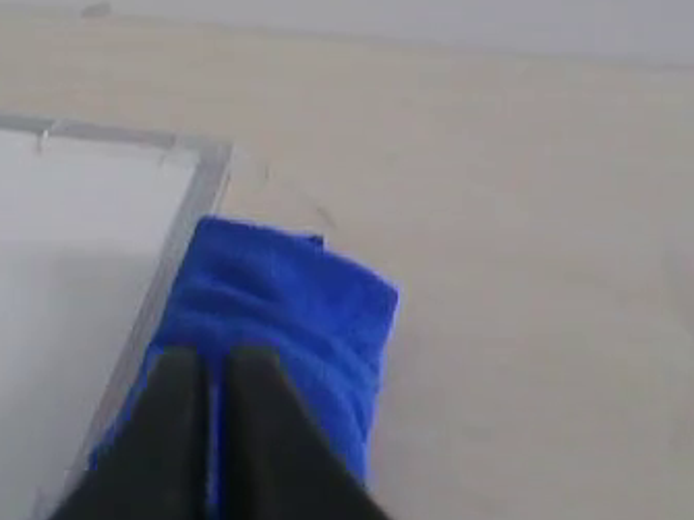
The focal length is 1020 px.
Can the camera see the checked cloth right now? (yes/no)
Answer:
No
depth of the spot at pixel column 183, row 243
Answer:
The distance between the lens and the spot at pixel column 183, row 243 is 46.6 cm.
